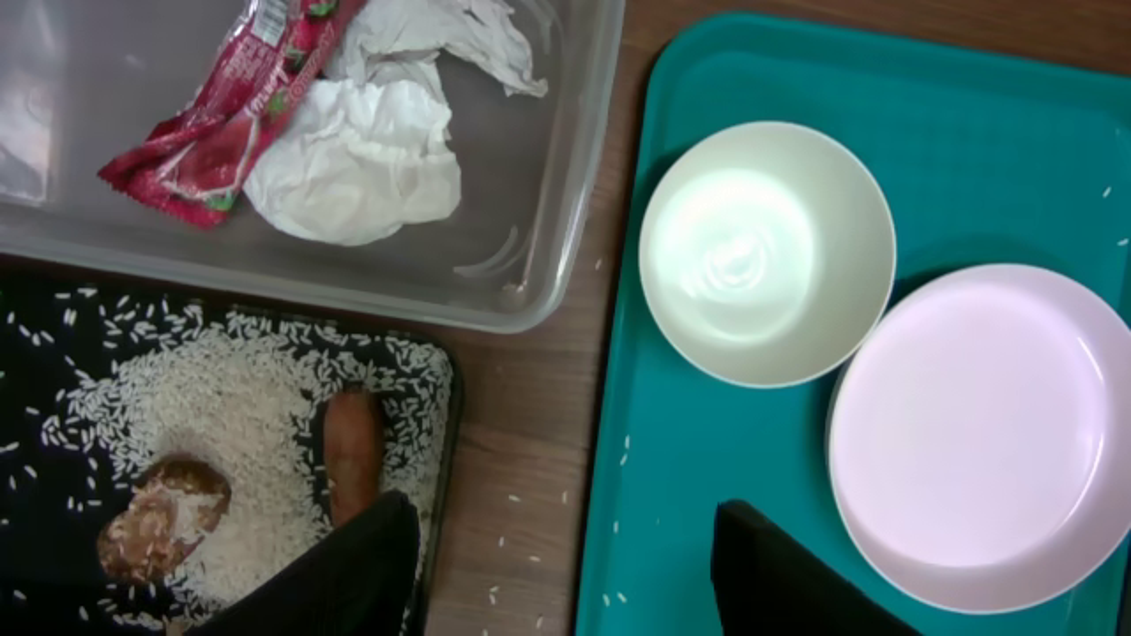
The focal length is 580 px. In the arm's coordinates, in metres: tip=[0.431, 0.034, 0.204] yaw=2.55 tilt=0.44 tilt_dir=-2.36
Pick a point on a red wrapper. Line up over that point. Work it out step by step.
Red wrapper: pixel (182, 174)
Going straight down, the gripper lands at: (530, 373)
Error right in the picture: about -0.155 m
Error up in the picture: about 0.093 m
Picture right, in the arm's axes = (cos(yaw), sin(yaw)) = (cos(2.55), sin(2.55)) = (-0.830, 0.558)
Picture up, in the arm's axes = (-sin(yaw), cos(yaw)) = (-0.558, -0.830)
Move = error right * picture right + error up * picture up = -0.155 * (-0.830, 0.558) + 0.093 * (-0.558, -0.830) = (0.077, -0.164) m
New position = tip + move = (0.431, 0.034) + (0.077, -0.164) = (0.508, -0.130) m
Length of the move = sqrt(0.077^2 + (-0.164)^2) = 0.181 m
Lined up before the move (within 0.02 m)? 0.181 >= 0.02, so no
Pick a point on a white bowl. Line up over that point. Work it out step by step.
White bowl: pixel (767, 237)
Going straight down, the gripper lands at: (530, 373)
Error right in the picture: about 0.124 m
Error up in the picture: about 0.072 m
Picture right, in the arm's axes = (cos(yaw), sin(yaw)) = (cos(2.55), sin(2.55)) = (-0.830, 0.558)
Picture up, in the arm's axes = (-sin(yaw), cos(yaw)) = (-0.558, -0.830)
Move = error right * picture right + error up * picture up = 0.124 * (-0.830, 0.558) + 0.072 * (-0.558, -0.830) = (-0.143, 0.009) m
New position = tip + move = (0.431, 0.034) + (-0.143, 0.009) = (0.288, 0.043) m
Length of the move = sqrt((-0.143)^2 + 0.009^2) = 0.143 m
Lined up before the move (within 0.02 m)? 0.143 >= 0.02, so no
